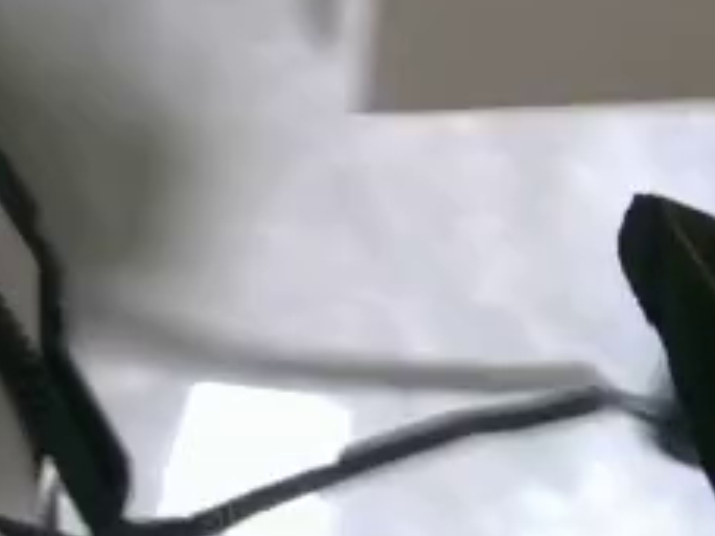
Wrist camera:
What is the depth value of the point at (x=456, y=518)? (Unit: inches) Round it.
33 inches
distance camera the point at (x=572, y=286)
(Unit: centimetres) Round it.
84 centimetres
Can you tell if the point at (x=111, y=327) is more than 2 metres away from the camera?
no
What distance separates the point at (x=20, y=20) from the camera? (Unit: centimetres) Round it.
73 centimetres
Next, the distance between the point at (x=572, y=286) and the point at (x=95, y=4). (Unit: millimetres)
423 millimetres
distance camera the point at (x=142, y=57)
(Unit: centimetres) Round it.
75 centimetres
